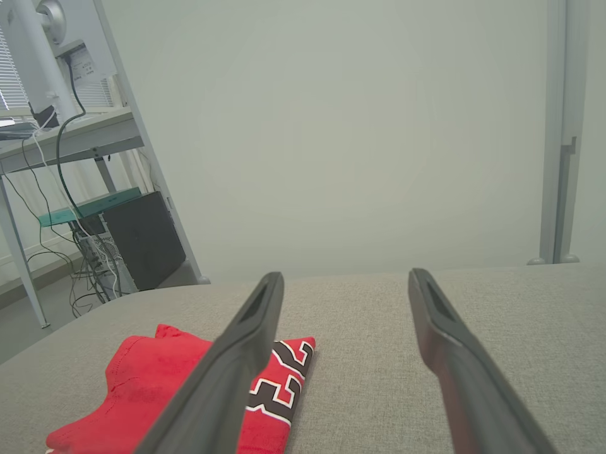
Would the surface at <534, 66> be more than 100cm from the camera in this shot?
No
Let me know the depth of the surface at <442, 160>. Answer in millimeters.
678mm
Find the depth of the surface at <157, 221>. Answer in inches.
72.4in
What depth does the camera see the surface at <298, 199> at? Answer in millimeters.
830mm
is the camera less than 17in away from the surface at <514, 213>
No
